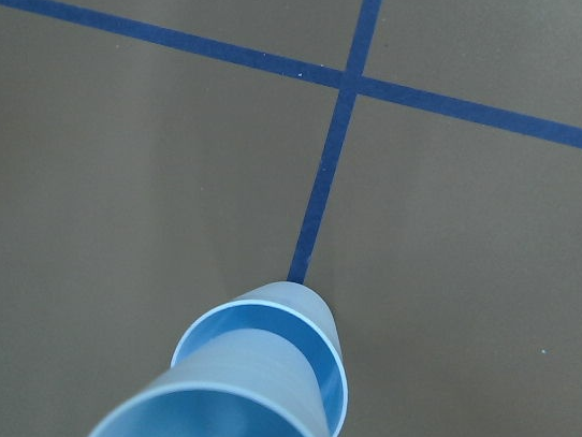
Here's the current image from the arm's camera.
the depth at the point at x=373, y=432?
The camera is 29.0 centimetres from the point at x=373, y=432.
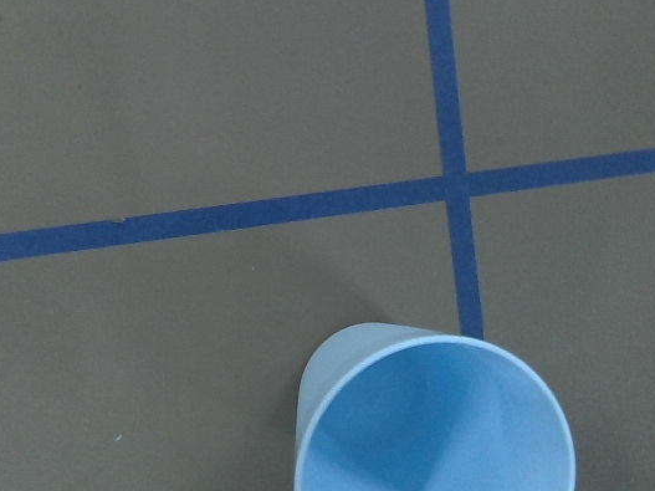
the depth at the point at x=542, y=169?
The camera is 24.2 centimetres from the point at x=542, y=169.
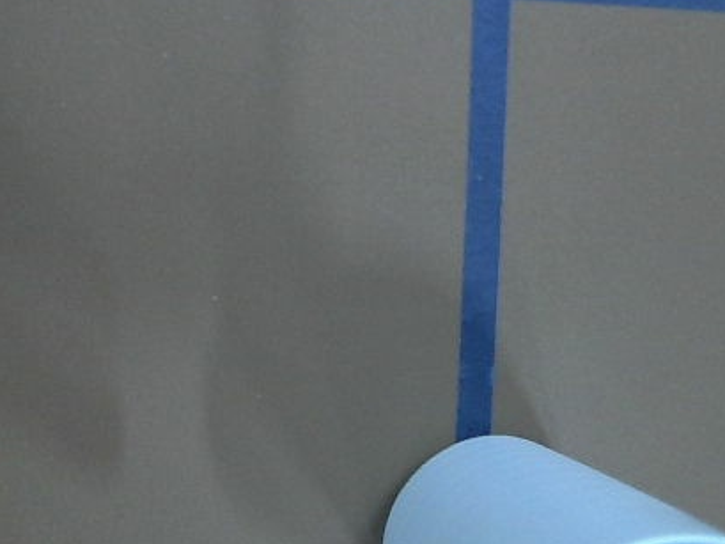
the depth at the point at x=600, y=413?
The camera is 22.7 centimetres from the point at x=600, y=413.
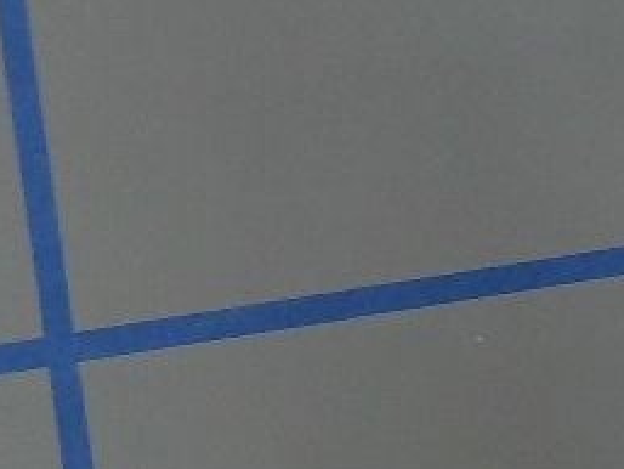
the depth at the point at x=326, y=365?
The camera is 37.8 centimetres from the point at x=326, y=365.
